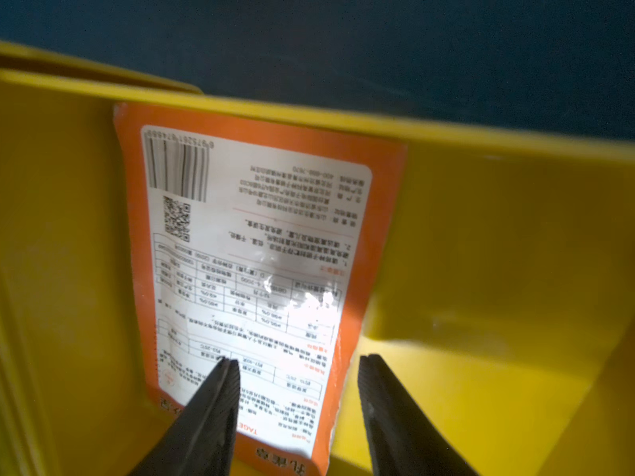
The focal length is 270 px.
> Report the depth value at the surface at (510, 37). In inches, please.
3.1in.
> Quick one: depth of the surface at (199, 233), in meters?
0.095m.
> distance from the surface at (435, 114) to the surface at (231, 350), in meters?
0.111m.
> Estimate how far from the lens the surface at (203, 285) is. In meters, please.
0.102m.
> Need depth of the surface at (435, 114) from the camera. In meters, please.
0.088m.
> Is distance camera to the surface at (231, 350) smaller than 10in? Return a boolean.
True
